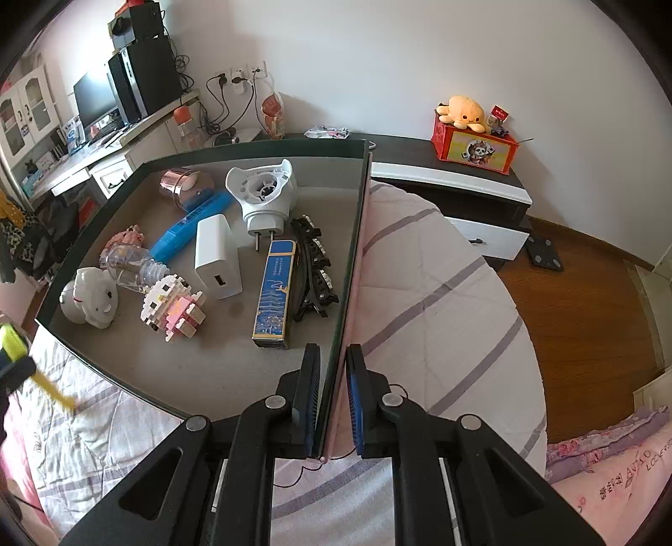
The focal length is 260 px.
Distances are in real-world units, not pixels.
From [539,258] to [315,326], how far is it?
1.43 meters

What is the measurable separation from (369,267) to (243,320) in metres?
0.10

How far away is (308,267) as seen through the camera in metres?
0.18

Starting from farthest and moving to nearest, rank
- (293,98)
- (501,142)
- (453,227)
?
1. (293,98)
2. (501,142)
3. (453,227)

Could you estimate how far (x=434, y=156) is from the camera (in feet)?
2.89

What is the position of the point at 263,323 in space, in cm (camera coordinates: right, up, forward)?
(-4.1, -2.1, 15.2)

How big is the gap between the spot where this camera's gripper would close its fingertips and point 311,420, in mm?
55

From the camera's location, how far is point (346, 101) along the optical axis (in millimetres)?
902

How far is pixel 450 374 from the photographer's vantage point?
0.14 metres

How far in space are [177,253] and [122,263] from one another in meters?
0.06

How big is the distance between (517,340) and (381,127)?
112.8cm

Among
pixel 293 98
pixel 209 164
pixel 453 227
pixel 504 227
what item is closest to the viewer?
pixel 453 227

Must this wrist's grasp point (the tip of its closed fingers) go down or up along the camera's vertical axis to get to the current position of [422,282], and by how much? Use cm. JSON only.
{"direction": "up", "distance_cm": 4.1}

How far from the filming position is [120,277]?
0.17 m

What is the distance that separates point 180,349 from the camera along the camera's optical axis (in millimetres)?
160

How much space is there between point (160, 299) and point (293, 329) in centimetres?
9.7

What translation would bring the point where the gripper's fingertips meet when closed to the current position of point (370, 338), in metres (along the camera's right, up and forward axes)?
(0.024, 0.005, 0.030)

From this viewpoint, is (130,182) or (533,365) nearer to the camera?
(533,365)

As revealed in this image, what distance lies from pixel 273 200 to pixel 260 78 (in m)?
1.09

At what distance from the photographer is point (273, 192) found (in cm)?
19.1

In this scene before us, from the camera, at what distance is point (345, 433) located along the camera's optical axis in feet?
0.42

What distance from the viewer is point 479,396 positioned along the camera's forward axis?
0.429 ft

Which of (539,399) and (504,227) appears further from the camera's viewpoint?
(504,227)

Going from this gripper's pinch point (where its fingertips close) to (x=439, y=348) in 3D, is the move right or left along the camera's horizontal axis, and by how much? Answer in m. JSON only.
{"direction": "right", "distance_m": 0.068}

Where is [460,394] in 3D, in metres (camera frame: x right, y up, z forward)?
(0.079, -0.064, 0.133)

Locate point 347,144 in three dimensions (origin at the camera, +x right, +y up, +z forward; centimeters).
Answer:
(1.6, 12.9, 20.7)

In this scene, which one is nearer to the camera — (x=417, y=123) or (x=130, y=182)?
(x=130, y=182)
